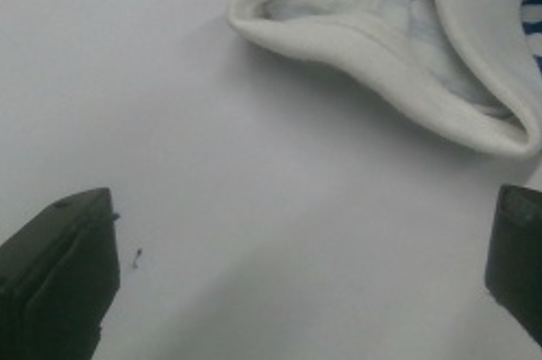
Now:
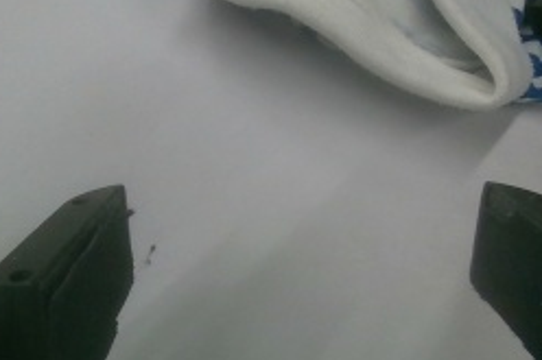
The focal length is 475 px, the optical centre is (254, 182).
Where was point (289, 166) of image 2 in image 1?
[328, 205]
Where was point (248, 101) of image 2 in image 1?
[287, 142]
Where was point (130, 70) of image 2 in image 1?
[177, 111]
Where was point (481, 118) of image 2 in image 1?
[506, 163]
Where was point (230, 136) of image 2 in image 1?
[272, 175]
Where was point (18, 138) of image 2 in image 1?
[75, 173]
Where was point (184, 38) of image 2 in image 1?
[226, 81]
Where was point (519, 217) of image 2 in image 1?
on the gripper
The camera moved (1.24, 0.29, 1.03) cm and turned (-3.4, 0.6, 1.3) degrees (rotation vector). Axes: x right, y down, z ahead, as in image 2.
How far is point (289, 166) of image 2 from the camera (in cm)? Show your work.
In image 1: (328, 205)
Lens distortion: small
With the camera's turn undone = (328, 205) rotated by (3.4, -0.6, -1.3) degrees = (323, 175)
Shift in x = 323 - 289 = 34 px
Pixels from centre = 323 - 254 = 69 px
Depth = (focal length × move right - pixels from centre × move ahead) / shift = (475 × 1.24 - 69 × 1.03) / 34 = (589 - 71.07) / 34 = 517.93 / 34 = 15.2 cm
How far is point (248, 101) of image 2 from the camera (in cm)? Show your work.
In image 1: (287, 142)
Lens distortion: small
With the camera's turn undone = (287, 142) rotated by (3.4, -0.6, -1.3) degrees = (281, 113)
Shift in x = 281 - 248 = 33 px
Pixels from centre = 281 - 254 = 27 px
Depth = (focal length × move right - pixels from centre × move ahead) / shift = (475 × 1.24 - 27 × 1.03) / 33 = (589 - 27.81) / 33 = 561.19 / 33 = 17.0 cm
